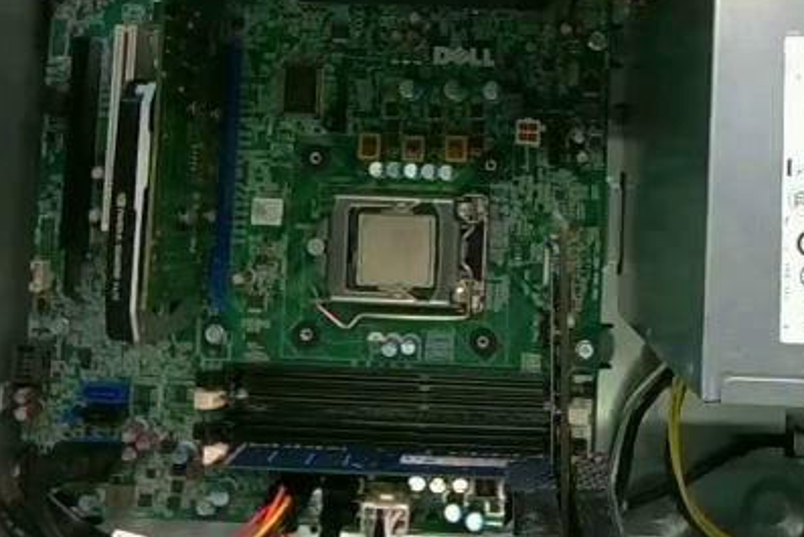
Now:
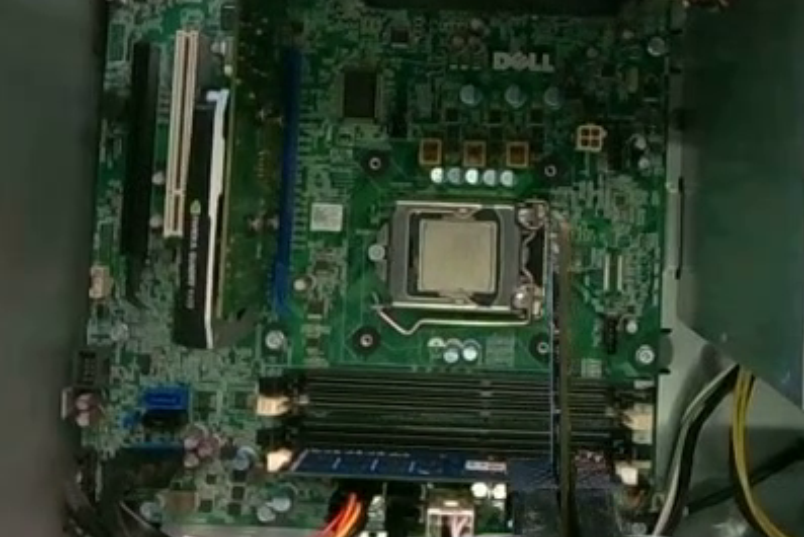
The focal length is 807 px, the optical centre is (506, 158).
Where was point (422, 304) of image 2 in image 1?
[361, 299]
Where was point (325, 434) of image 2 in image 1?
[263, 428]
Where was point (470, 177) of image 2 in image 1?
[409, 171]
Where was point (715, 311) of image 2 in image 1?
[654, 305]
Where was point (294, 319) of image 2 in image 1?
[234, 313]
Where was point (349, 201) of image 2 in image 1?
[289, 196]
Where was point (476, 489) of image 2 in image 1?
[414, 483]
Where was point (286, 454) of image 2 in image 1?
[222, 448]
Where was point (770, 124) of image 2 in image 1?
[683, 115]
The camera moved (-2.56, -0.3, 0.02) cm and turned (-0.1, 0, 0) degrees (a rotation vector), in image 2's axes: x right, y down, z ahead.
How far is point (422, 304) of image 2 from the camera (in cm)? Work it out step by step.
Same point in image 1: (361, 299)
Lens distortion: small
Corrected for the turn = (361, 299) rotated by (0.1, 0, 0) degrees = (361, 298)
Disparity in x = 361 - 422 = -61 px
Pixels from centre = 361 - 506 = -145 px
Depth = (focal length * move right - pixels from centre * move ahead) / disparity = (807 * (-2.56) - (-145) * 0.02) / (-61) = (-2065.92 - (-2.9)) / (-61) = -2063.02 / (-61) = 33.8 cm
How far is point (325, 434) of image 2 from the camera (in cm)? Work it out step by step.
Same point in image 1: (263, 428)
Lens distortion: small
Corrected for the turn = (263, 428) rotated by (0.1, 0, 0) degrees = (263, 426)
Disparity in x = 263 - 325 = -62 px
Pixels from centre = 263 - 506 = -243 px
Depth = (focal length * move right - pixels from centre * move ahead) / disparity = (807 * (-2.56) - (-243) * 0.02) / (-62) = (-2065.92 - (-4.86)) / (-62) = -2061.06 / (-62) = 33.2 cm
